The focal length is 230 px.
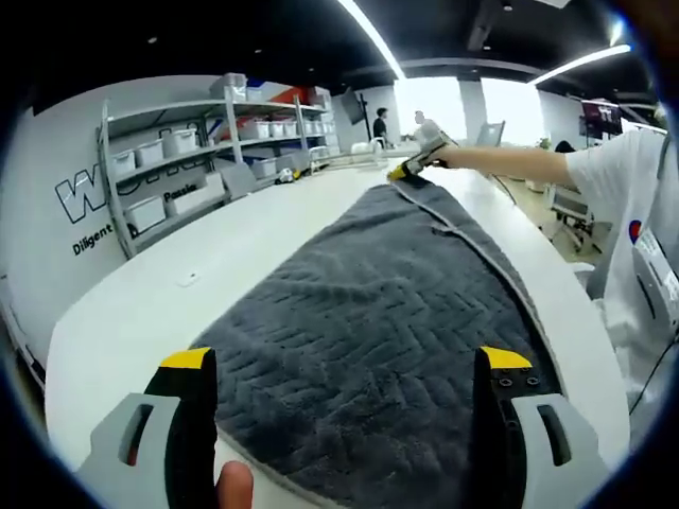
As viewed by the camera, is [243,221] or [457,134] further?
[457,134]

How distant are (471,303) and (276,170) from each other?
3.30m

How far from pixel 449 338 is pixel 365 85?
7.21 m

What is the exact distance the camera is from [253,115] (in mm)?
2935

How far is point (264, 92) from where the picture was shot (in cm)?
322.0

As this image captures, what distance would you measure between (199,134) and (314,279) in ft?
10.26

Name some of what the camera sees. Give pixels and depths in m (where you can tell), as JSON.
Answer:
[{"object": "white table", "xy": [159, 308], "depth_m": 0.261}, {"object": "dark grey towel", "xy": [371, 318], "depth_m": 0.195}, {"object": "white shirt", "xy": [622, 191]}, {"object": "small white tag", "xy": [188, 278], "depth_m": 0.338}]

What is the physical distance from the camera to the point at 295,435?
0.343ft

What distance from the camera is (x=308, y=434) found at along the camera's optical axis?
0.10m

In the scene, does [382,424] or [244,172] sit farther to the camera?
[244,172]

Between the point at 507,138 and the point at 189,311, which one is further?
the point at 507,138

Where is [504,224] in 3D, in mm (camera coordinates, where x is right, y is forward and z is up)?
(290, 328, 53)

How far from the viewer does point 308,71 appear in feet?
11.66

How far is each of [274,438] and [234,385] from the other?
2.33 inches

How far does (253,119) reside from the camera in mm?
3034

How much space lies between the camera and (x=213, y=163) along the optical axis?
2.46 metres

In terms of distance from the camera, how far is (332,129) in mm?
4504

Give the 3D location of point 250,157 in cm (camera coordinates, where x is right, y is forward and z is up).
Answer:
(-148.9, 315.7, 154.4)
